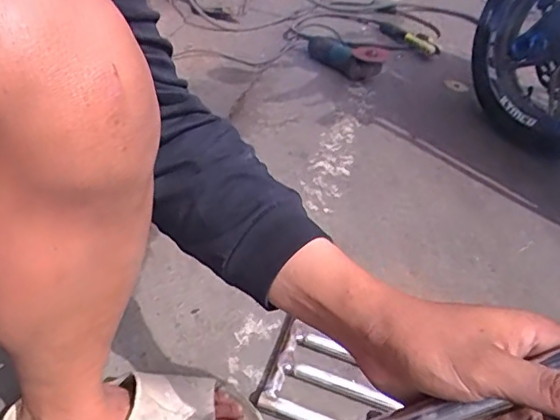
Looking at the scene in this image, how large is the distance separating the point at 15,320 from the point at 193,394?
30.7 centimetres

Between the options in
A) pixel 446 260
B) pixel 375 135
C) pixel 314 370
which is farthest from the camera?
pixel 375 135

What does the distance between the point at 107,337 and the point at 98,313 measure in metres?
0.069

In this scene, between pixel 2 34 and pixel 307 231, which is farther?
pixel 307 231

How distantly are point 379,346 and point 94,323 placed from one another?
0.214 m

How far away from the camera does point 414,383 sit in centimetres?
29.7

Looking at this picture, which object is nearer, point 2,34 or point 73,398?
point 2,34

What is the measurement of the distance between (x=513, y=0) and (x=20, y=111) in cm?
125.0

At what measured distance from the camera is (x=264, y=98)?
1267 mm

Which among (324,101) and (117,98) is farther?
(324,101)

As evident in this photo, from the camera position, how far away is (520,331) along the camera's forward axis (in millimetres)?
293

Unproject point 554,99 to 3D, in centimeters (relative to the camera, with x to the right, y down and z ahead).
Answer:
(64.0, -25.8, 127.2)

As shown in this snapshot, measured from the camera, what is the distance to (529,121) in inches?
49.44

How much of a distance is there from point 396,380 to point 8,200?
9.24 inches

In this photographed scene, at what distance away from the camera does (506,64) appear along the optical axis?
1.204 m

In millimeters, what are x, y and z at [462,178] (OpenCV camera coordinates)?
(383, -66, 1134)

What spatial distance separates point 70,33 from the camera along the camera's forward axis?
0.711ft

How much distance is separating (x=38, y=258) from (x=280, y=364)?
0.450 meters

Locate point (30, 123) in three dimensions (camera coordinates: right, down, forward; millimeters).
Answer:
(-106, -37, 219)

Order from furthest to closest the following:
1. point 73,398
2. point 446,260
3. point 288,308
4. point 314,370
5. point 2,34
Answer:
point 446,260, point 314,370, point 73,398, point 288,308, point 2,34

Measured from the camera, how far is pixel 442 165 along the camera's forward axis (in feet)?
3.790

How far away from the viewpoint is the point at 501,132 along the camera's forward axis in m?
1.326

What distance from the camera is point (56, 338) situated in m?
0.361
